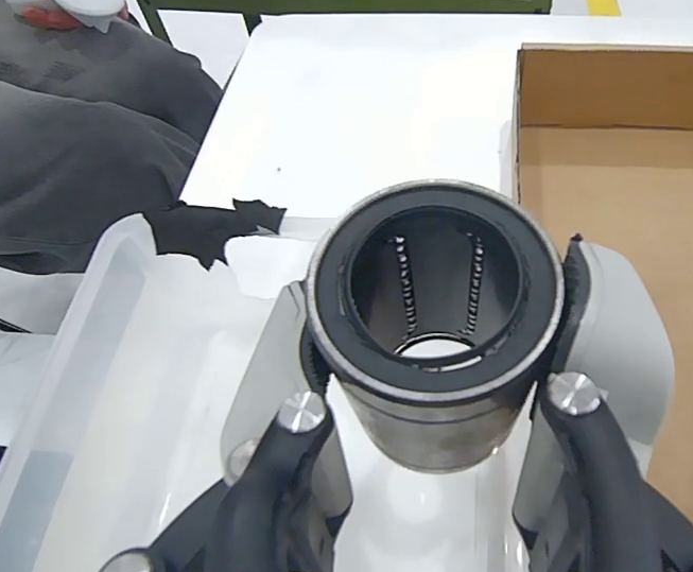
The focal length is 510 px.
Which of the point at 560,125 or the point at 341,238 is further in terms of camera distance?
the point at 560,125

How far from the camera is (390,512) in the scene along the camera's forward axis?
0.258 m

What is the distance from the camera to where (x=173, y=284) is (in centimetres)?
29.4

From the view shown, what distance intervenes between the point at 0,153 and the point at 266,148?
0.305 m

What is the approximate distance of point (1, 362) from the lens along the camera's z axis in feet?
2.136

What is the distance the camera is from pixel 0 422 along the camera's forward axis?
0.595 meters

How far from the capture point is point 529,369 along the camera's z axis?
0.093m

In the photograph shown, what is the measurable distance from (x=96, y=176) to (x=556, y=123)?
46.1 centimetres

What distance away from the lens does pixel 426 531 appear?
0.249m

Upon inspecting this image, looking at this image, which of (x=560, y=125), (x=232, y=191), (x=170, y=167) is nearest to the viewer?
(x=560, y=125)

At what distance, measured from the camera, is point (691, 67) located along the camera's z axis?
295 mm

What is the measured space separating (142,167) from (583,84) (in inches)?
17.77

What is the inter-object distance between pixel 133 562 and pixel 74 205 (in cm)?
57.6

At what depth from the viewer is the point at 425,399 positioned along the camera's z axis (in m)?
0.094

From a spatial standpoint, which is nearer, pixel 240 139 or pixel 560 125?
pixel 560 125

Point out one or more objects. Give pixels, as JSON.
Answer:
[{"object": "clear plastic tray", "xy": [28, 536]}, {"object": "dark cylindrical bearing", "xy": [433, 349]}]

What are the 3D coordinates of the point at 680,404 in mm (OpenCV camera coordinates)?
(178, 66, 243)

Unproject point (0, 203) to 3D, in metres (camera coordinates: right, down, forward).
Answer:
(-0.342, -0.083, 0.571)
